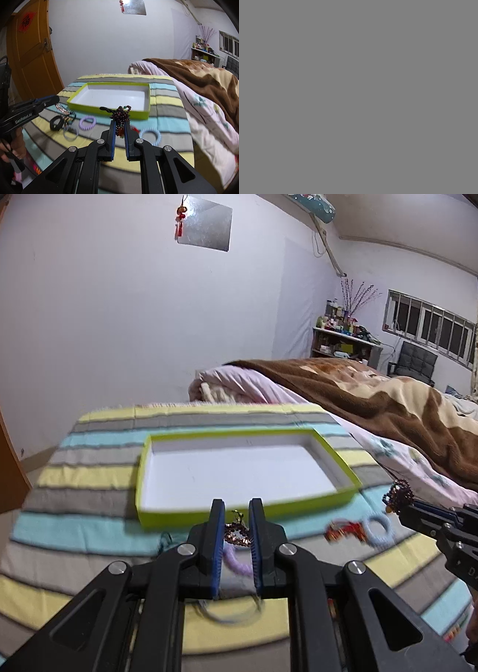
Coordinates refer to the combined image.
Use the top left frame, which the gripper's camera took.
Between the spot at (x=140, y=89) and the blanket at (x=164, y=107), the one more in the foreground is the blanket at (x=164, y=107).
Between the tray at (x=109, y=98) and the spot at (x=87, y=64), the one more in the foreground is the tray at (x=109, y=98).
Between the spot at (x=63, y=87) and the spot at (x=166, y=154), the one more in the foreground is the spot at (x=166, y=154).
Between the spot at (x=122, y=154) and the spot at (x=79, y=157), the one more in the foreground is the spot at (x=79, y=157).
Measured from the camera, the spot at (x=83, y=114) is 28.4 centimeters away.
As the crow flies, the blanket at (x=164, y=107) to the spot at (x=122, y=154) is 18.6 centimeters.
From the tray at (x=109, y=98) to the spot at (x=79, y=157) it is 28.2 centimeters.
